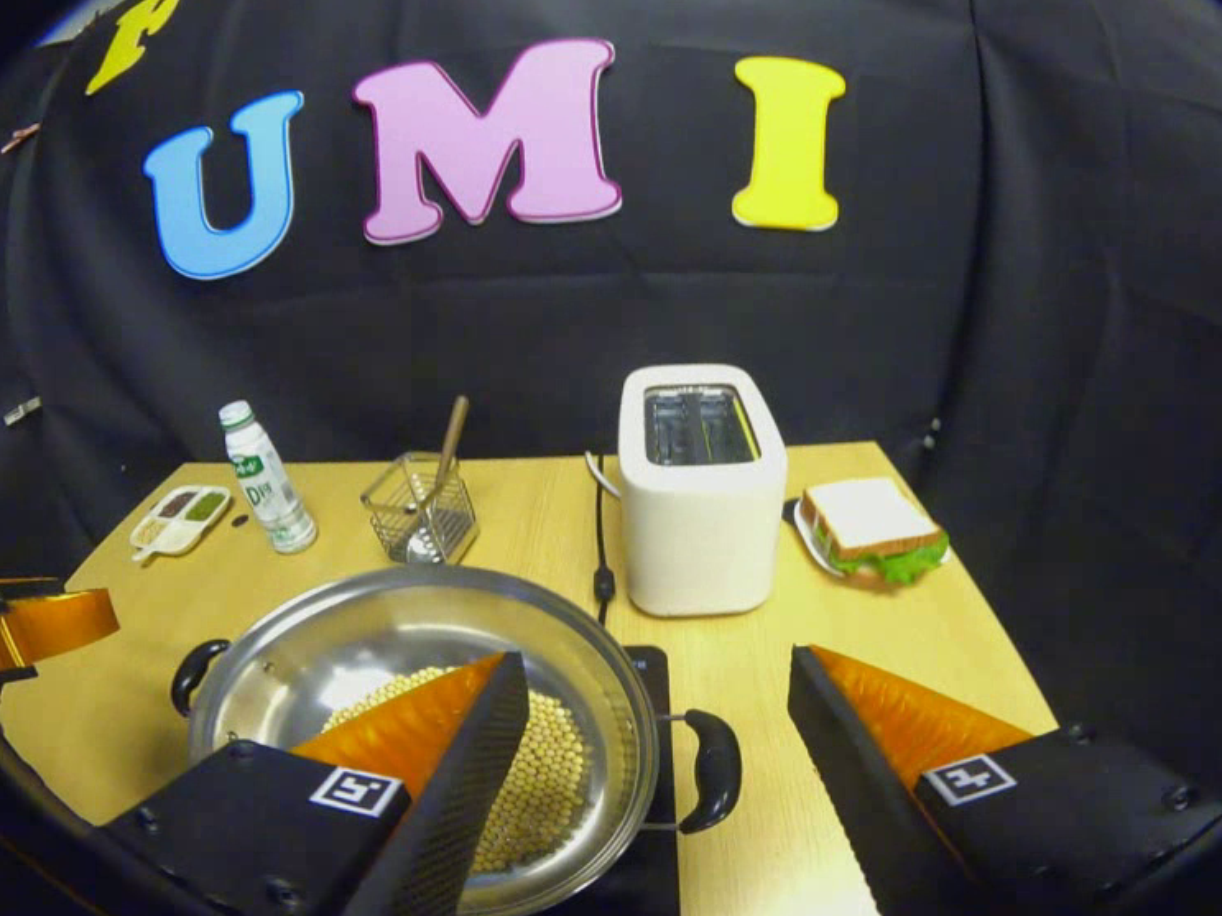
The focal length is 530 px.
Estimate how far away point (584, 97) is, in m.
0.581
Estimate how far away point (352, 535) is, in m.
0.545
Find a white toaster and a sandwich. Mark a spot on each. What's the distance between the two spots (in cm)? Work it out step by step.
White toaster: at (699, 492), depth ≈ 34.9 cm
Sandwich: at (870, 525), depth ≈ 43.5 cm
Offset across the image ≈ 16.9 cm
Depth offset = 43.5 − 34.9 = 8.6 cm
Total distance = √(offset across the image² + depth offset²) = √(16.9² + 8.6²) = 19.0 cm
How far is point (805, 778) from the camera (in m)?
0.267
